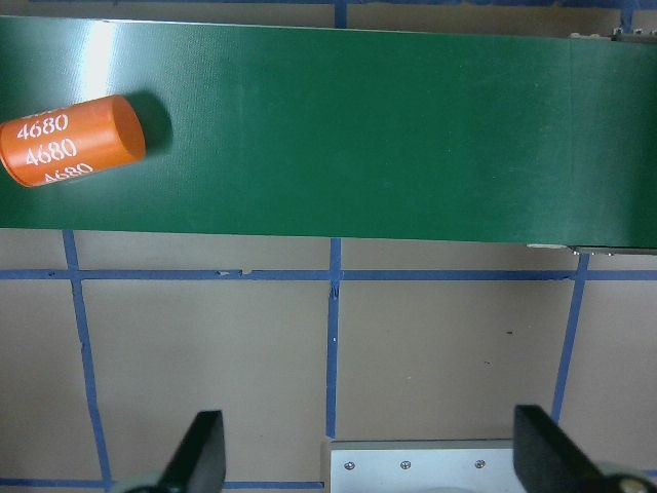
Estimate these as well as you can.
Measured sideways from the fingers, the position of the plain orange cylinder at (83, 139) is 17 cm left.
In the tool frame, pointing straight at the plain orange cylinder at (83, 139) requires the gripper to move up.
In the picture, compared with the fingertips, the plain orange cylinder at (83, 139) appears higher.
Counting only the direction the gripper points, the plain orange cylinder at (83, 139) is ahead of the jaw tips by 16 cm.
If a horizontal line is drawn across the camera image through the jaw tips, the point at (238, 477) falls below it.
